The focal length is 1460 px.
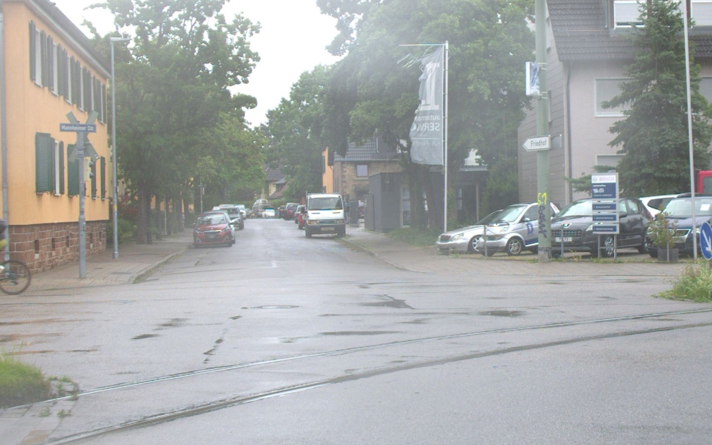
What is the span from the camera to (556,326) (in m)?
18.0

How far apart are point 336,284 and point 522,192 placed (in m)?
41.2

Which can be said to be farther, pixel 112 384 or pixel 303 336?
pixel 303 336

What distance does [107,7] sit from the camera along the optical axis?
6205 centimetres

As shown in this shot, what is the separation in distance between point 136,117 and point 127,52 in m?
2.77

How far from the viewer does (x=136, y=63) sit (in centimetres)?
5794

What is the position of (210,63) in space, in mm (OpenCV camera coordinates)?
(-6048, -6568, 60647)

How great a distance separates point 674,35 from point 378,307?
3067cm

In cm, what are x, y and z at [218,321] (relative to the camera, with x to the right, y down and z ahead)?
(-182, 131, 1927)

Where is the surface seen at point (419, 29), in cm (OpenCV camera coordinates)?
(229, -686, 5220)

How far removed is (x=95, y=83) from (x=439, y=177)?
1825 cm

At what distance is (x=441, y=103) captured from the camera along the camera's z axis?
4897 cm

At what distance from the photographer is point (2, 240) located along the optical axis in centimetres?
2888

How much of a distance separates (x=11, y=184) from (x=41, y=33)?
12.2ft

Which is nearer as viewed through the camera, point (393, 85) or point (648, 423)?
point (648, 423)

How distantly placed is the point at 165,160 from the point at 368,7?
34.1 ft

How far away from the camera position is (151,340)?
659 inches

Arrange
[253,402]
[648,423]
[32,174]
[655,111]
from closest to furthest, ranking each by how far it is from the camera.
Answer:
[648,423] → [253,402] → [32,174] → [655,111]

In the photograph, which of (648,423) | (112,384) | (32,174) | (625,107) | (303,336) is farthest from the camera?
(625,107)

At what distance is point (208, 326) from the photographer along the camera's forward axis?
18.6 meters

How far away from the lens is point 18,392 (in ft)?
37.6

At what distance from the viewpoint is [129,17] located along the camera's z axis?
5875cm

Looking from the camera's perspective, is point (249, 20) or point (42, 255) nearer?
point (42, 255)
